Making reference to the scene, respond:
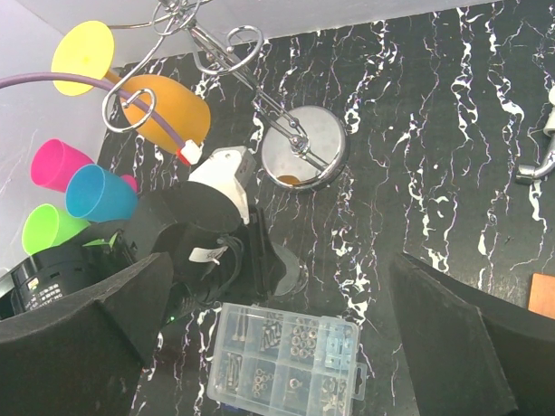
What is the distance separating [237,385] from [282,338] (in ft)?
0.294

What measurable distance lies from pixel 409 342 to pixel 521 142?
47.6cm

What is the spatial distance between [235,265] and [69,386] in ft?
0.965

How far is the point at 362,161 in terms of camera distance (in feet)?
1.921

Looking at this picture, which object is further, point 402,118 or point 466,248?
point 402,118

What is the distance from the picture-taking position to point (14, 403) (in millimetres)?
64

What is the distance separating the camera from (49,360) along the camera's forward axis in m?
0.073

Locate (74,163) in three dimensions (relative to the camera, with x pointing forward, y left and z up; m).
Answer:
(0.654, 0.336, 0.074)

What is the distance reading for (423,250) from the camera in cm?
51.3

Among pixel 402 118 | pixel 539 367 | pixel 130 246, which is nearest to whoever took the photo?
pixel 539 367

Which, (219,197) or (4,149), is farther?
(4,149)

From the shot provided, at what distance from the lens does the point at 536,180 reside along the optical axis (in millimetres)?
474

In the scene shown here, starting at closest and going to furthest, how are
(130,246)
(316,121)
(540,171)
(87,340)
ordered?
1. (87,340)
2. (130,246)
3. (540,171)
4. (316,121)

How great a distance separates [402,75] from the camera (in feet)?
1.955

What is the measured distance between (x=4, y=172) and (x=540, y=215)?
89.4 centimetres

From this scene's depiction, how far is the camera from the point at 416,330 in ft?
0.388

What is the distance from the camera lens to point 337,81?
644mm

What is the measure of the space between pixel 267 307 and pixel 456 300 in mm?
516

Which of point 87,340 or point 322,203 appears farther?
point 322,203

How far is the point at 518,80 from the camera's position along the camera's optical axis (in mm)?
518

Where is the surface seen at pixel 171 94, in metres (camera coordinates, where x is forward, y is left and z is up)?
(0.450, 0.121, 0.130)

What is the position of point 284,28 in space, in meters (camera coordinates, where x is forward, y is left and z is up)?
(0.707, -0.013, 0.324)

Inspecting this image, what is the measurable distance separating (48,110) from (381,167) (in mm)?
698
